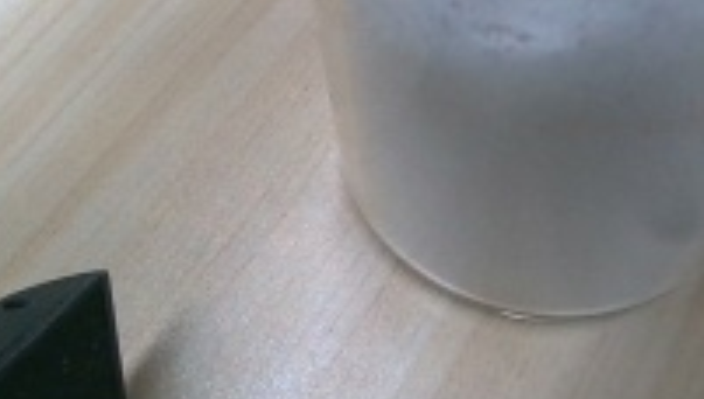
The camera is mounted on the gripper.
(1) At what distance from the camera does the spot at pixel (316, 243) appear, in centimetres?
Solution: Approx. 11.8 centimeters
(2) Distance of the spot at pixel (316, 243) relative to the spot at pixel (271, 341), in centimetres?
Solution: Approx. 1.7 centimeters
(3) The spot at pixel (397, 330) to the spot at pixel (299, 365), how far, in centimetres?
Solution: Approx. 2.1 centimeters
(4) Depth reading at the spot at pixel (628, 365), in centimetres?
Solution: Approx. 9.9 centimeters
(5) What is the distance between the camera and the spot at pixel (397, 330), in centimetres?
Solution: Approx. 10.2 centimeters
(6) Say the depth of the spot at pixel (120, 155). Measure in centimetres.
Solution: Approx. 13.8 centimeters
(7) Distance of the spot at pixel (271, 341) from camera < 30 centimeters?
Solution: Yes
